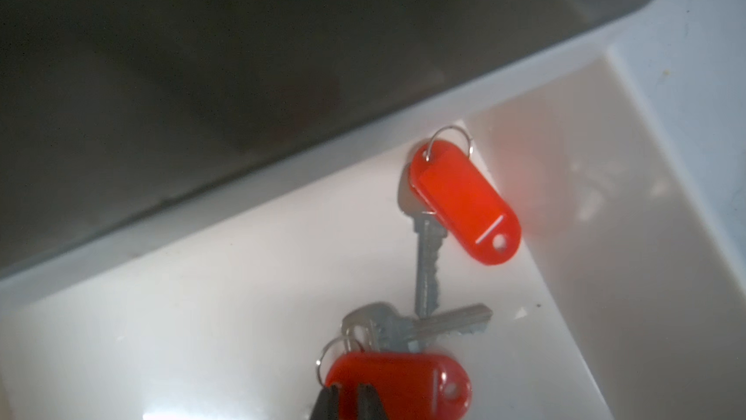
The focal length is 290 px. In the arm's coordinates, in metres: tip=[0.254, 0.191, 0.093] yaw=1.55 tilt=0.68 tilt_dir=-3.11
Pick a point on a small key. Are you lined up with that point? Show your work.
Small key: at (393, 332)
Going straight down, the gripper lands at: (342, 398)
Offset right in the picture ~ 0.018 m
Offset up in the picture ~ 0.018 m
Picture right, in the arm's axes = (cos(yaw), sin(yaw)) = (cos(1.55), sin(1.55)) = (0.021, 1.000)
Picture up, in the arm's axes = (-sin(yaw), cos(yaw)) = (-1.000, 0.021)
Move = offset right * picture right + offset up * picture up = 0.018 * (0.021, 1.000) + 0.018 * (-1.000, 0.021) = (-0.018, 0.018) m
New position = tip + move = (0.254, 0.191) + (-0.018, 0.018) = (0.236, 0.209) m
Length of the move = sqrt((-0.018)**2 + 0.018**2) = 0.025 m
Lined up (within 0.02 m)? 0.025 >= 0.02, so no
